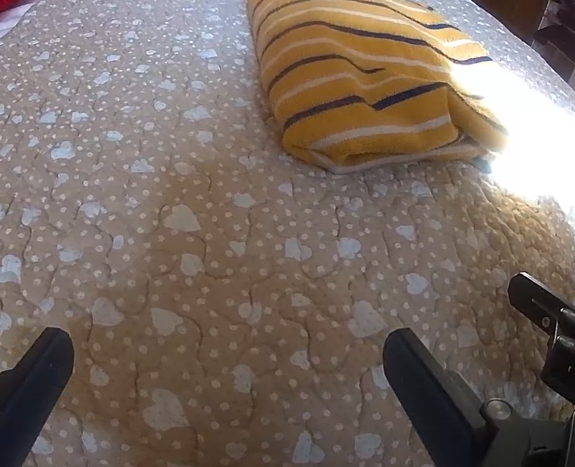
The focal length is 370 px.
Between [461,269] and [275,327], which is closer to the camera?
[275,327]

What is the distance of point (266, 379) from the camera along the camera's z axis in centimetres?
13.7

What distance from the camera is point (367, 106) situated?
0.608 feet

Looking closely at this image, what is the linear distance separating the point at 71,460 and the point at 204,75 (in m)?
0.262

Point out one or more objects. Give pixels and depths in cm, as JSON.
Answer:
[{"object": "quilt", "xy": [172, 241], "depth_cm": 16.7}]

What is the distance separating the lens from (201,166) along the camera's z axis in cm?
19.9

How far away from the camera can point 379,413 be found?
0.136 m

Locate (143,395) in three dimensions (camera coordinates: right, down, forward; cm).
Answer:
(-5.3, 6.2, 12.3)

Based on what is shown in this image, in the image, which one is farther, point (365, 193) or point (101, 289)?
point (365, 193)

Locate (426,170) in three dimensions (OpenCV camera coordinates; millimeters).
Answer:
(94, -41, 232)

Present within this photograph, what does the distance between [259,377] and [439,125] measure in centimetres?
16.4

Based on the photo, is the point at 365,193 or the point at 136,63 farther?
the point at 136,63

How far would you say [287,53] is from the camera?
205 millimetres

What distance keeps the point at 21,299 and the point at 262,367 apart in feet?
0.366

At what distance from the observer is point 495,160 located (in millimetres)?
255

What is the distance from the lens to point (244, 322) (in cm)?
15.0

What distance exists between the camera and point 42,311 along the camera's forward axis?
132mm

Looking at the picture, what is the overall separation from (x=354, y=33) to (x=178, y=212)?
0.503ft
